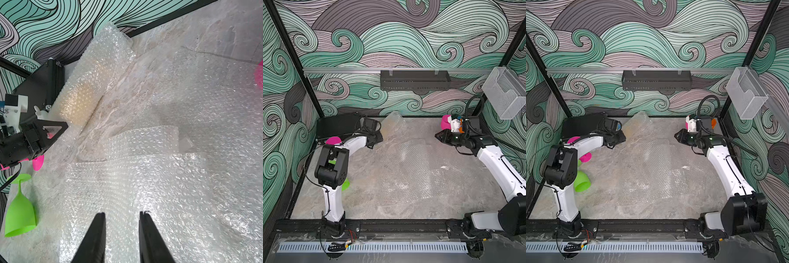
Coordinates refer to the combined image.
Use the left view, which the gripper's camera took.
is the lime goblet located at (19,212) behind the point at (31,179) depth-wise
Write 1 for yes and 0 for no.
0
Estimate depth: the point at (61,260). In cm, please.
39.3cm, roughly.
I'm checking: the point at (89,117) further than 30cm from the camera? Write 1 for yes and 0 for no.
1
